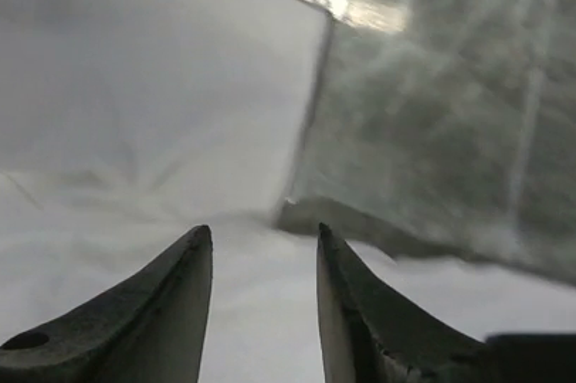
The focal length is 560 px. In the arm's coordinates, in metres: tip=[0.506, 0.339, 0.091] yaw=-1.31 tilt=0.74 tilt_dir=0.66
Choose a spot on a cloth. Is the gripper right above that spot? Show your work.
Cloth: at (108, 98)
Going straight down, the gripper lands at: (333, 183)
Gap right in the picture ≈ -0.098 m
Gap up in the picture ≈ 0.030 m
Picture right, in the arm's axes = (cos(yaw), sin(yaw)) = (cos(-1.31), sin(-1.31)) = (0.258, -0.966)
Picture up, in the arm's axes = (-sin(yaw), cos(yaw)) = (0.966, 0.258)
Move = gap right * picture right + gap up * picture up = -0.098 * (0.258, -0.966) + 0.030 * (0.966, 0.258) = (0.004, 0.102) m
New position = tip + move = (0.506, 0.339) + (0.004, 0.102) = (0.510, 0.441) m
Distance to move = sqrt(0.004^2 + 0.102^2) = 0.102 m
Lined up (within 0.02 m)? 0.102 >= 0.02, so no
